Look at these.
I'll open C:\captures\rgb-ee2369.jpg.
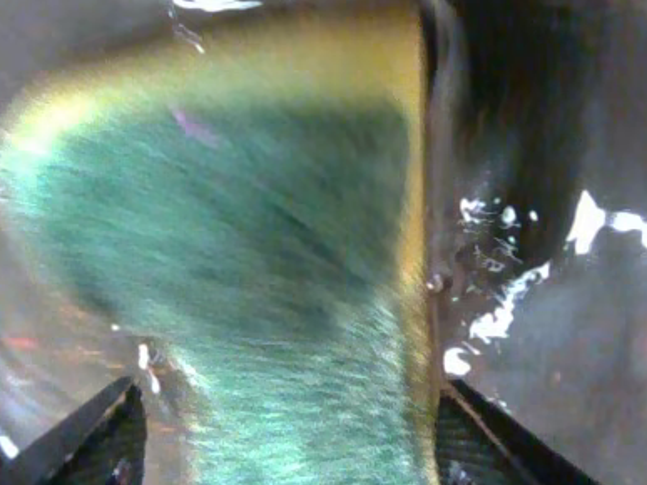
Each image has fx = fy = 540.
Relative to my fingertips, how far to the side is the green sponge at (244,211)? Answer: left 0.2 inches
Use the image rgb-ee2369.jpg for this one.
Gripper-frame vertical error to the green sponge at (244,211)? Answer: up 1.6 inches
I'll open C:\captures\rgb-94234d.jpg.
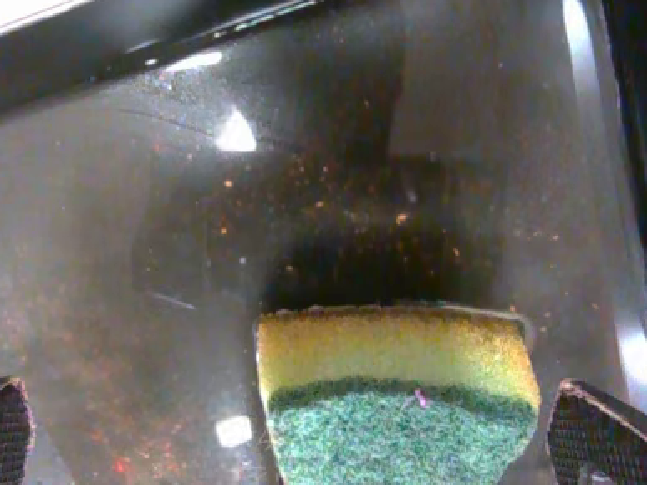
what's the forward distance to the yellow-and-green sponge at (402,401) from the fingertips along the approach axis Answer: approximately 0.3 inches
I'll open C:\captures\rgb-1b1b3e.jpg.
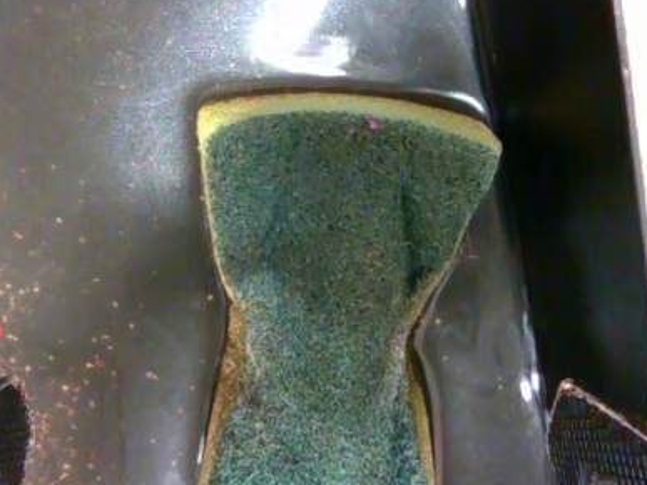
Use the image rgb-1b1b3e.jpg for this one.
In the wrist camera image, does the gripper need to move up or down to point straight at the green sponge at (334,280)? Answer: up
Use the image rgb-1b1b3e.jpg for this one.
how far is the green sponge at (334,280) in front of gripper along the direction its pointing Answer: approximately 0.7 inches
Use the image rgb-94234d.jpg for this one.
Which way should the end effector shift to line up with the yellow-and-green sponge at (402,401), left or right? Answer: right
